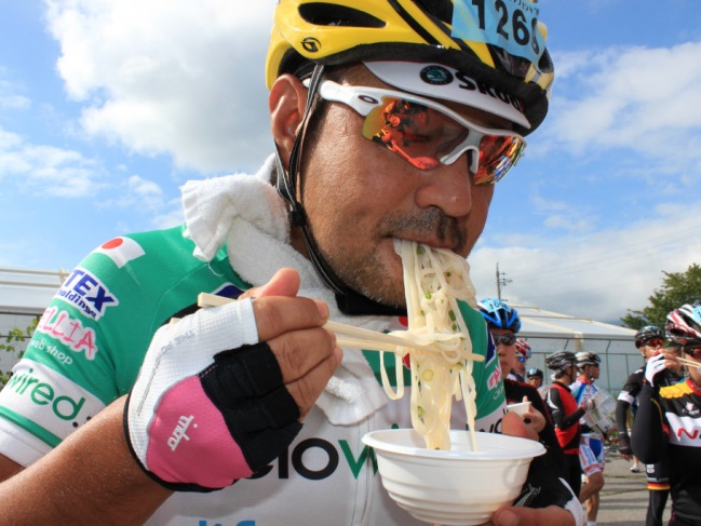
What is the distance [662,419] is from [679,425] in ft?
0.56

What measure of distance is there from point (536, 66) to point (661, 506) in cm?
543

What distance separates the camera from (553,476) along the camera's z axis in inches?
85.9

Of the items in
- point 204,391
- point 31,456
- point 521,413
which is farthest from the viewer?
point 521,413

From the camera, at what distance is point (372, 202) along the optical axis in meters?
1.90

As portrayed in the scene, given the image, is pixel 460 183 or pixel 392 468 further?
pixel 460 183

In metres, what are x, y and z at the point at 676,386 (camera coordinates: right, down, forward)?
(2.89, 1.09, 5.19)

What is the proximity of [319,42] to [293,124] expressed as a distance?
33 centimetres

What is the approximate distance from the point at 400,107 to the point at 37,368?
4.44 ft

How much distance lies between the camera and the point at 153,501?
4.27ft

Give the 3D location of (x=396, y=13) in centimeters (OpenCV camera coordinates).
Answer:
(16, -87, 204)

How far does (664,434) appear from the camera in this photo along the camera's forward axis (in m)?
5.03

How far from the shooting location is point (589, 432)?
34.4 feet

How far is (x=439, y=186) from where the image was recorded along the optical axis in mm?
1955

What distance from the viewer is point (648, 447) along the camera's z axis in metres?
4.99

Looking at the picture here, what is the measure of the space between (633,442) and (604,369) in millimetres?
22347

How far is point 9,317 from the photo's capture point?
14414 millimetres

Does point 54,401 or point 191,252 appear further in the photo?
point 191,252

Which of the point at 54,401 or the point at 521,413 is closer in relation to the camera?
the point at 54,401

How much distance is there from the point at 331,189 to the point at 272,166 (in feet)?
1.71

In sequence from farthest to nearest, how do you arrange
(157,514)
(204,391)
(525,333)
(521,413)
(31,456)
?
(525,333) > (521,413) > (157,514) > (31,456) > (204,391)

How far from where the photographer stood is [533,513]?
1721mm

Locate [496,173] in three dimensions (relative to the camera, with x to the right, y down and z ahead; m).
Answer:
(0.55, -0.34, 2.23)
